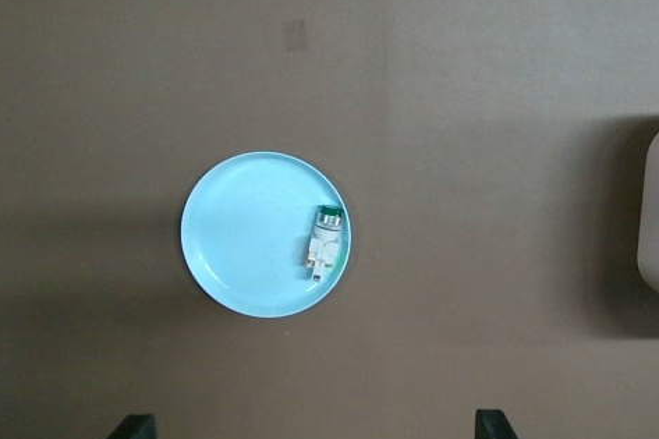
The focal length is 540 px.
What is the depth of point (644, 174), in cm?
59.3
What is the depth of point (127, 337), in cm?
62.5
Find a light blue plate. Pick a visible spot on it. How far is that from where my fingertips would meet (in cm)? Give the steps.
Where the fingertips would meet: at (319, 424), depth ≈ 16.4 cm
Light blue plate: at (247, 220), depth ≈ 59.9 cm
Ahead = object depth - fingertip depth = 59.9 - 16.4 = 43.5 cm
Right of the fingertips ≈ -10.7 cm
Down from the fingertips ≈ -6.2 cm
Total distance = √(ahead² + right² + down²) = √(43.5² + (-10.7)² + (-6.2)²) = 45.2 cm
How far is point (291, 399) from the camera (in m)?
0.642
